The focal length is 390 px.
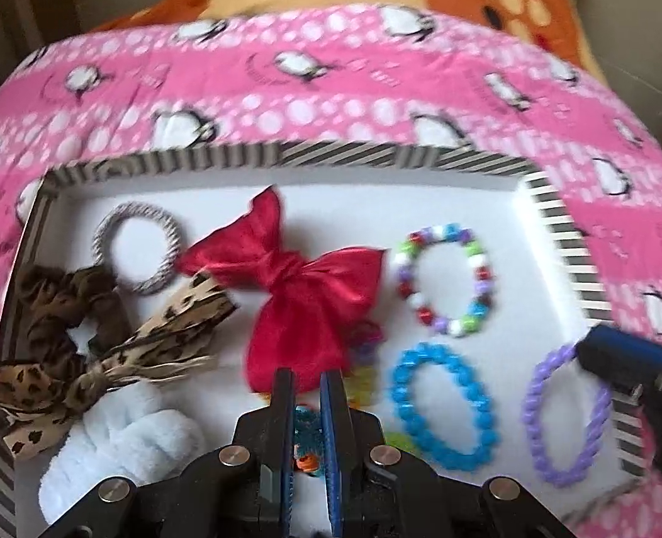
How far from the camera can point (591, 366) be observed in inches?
5.51

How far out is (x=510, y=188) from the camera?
0.266m

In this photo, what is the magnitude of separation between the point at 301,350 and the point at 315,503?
7.2cm

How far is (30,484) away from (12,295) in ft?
0.313

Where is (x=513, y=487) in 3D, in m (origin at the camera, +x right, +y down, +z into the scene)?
(0.039, 0.044, 0.064)

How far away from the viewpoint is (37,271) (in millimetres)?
150

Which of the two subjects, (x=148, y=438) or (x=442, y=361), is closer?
(x=148, y=438)

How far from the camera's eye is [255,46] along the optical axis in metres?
0.295

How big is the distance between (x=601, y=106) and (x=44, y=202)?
53.8cm

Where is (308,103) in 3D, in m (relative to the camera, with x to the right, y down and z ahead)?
(-0.016, -0.123, 0.269)

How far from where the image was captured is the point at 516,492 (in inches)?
2.47

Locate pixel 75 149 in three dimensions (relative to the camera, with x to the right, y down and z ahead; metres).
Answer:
(-0.181, -0.089, 0.225)

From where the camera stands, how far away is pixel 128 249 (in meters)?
0.202

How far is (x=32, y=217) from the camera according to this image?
6.63 inches

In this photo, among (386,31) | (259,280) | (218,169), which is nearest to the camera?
(259,280)

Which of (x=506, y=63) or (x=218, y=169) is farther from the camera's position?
(x=506, y=63)

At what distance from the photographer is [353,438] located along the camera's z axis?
0.084 m

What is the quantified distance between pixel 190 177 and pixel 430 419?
193mm

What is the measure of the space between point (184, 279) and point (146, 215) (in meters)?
0.052

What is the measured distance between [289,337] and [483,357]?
0.368 feet

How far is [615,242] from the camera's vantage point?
10.70 inches

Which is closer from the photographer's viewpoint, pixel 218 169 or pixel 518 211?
pixel 218 169

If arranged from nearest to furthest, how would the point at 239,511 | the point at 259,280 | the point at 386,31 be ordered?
the point at 239,511
the point at 259,280
the point at 386,31
